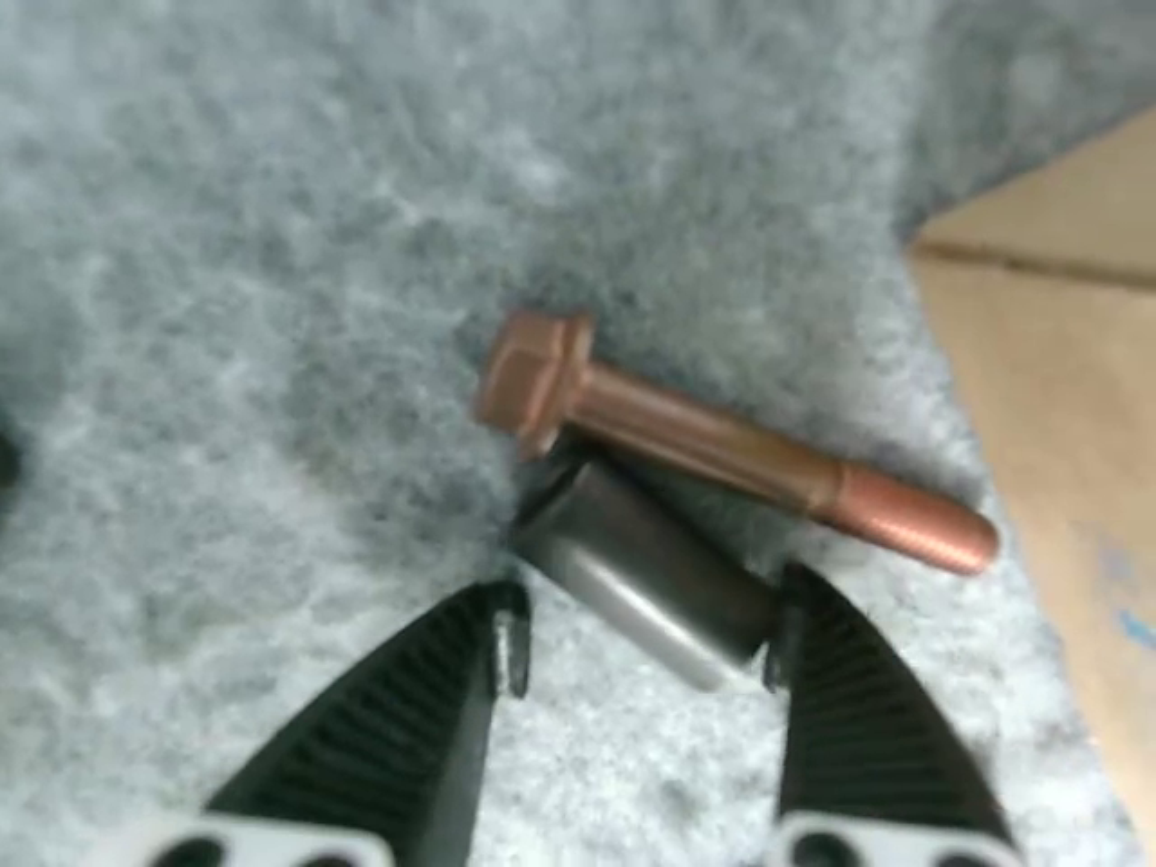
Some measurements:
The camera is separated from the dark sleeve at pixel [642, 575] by 9.6 centimetres.
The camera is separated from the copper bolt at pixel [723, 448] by 9.5 centimetres.
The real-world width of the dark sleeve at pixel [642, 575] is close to 1.5 centimetres.
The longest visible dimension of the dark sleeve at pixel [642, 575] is 3.3 centimetres.
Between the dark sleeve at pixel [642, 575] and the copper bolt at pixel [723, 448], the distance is 1.8 centimetres.
